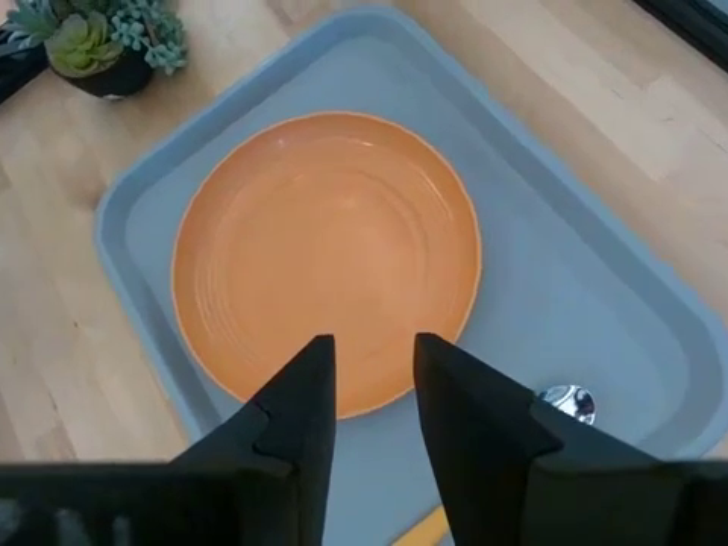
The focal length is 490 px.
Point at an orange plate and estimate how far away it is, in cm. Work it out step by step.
Location: (328, 244)
Edges: (180, 235), (475, 288)
Apparent size = sqrt((475 - 180)^2 + (288 - 235)^2) = 300 px
Real size ≈ 24.6 cm
Distance from the camera = focal length * real size / apparent size = 490 * 24.6 / 300 = 40.2 cm
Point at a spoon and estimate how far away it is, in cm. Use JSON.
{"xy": [567, 396], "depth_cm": 32.9}
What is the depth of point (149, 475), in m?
0.034
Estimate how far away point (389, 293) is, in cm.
38.9
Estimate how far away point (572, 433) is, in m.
0.064
